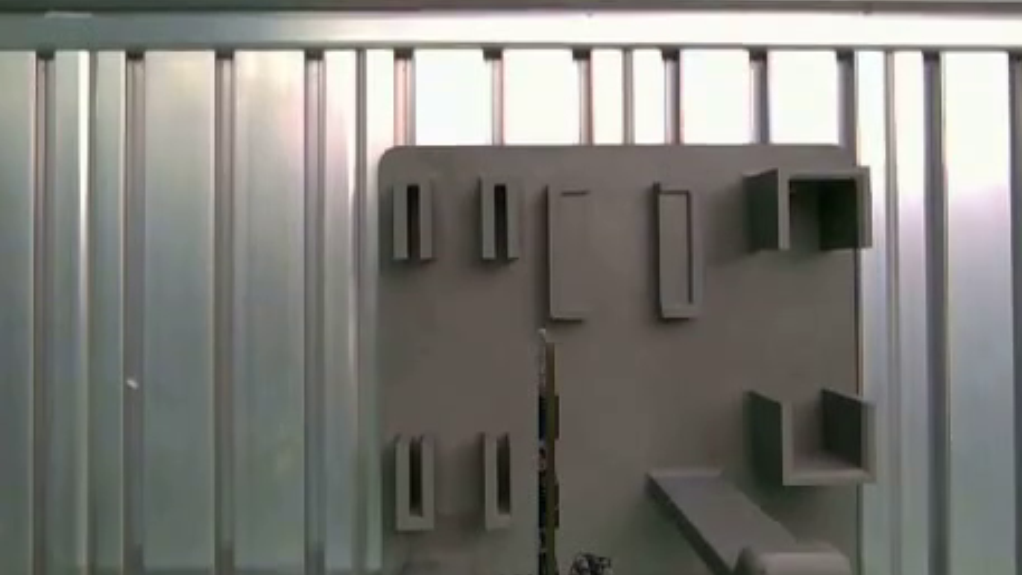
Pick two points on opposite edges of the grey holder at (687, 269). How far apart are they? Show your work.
True span ≈ 20.0 cm
Opposite edges: (379, 407), (857, 397)
Span in pixels = √((857 − 379)² + (407 − 397)²) = 478 px
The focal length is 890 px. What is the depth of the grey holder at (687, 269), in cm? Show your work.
Depth = focal length × true span / span in pixels = 890 × 20.0 / 478 = 37.2 cm
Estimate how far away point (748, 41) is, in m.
0.396
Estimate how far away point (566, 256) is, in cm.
37.6
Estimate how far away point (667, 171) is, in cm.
38.8
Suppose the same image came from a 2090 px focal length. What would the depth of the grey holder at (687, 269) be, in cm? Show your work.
Depth = focal length × true span / span in pixels = 2090 × 20.0 / 478 = 87.4 cm
